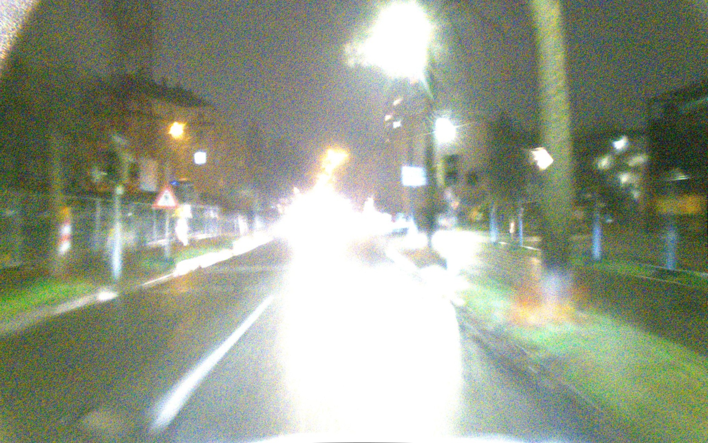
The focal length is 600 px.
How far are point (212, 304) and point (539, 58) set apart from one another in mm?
6542

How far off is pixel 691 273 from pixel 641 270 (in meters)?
1.46

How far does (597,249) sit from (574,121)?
37.9 feet

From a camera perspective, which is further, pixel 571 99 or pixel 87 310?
pixel 87 310

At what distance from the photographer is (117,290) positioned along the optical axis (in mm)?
12763

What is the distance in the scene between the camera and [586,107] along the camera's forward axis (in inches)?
310

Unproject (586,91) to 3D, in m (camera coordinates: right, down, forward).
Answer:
(3.00, -1.59, 7.88)

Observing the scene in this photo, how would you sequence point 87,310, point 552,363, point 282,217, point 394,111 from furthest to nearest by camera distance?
point 282,217, point 394,111, point 87,310, point 552,363

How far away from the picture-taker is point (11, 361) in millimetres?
6460

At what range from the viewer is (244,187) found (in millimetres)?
37279

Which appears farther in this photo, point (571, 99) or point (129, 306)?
point (129, 306)

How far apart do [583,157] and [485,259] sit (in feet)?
32.5

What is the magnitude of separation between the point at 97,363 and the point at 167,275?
473 inches

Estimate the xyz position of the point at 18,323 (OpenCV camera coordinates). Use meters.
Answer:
(-5.04, 1.49, 8.79)

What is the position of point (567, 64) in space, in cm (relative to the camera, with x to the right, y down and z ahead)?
(277, -195, 795)

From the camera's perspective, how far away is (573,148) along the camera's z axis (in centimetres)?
798

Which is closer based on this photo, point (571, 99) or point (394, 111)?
point (571, 99)

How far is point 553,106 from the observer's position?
312 inches

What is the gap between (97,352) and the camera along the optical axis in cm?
700

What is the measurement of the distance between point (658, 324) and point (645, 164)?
2372cm

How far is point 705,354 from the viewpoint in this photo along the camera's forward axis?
5855 millimetres

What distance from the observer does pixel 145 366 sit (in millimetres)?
6012

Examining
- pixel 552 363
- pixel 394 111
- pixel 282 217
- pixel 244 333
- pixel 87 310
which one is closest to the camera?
pixel 552 363
